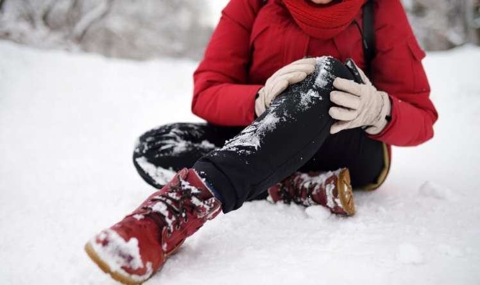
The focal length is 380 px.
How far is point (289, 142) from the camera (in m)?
0.76
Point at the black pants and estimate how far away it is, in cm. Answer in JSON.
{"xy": [264, 143], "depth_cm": 74.7}
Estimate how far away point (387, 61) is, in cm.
101.8
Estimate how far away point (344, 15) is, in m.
0.93
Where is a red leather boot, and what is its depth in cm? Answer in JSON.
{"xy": [317, 190], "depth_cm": 94.1}
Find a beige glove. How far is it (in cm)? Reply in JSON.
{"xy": [359, 106], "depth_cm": 83.4}
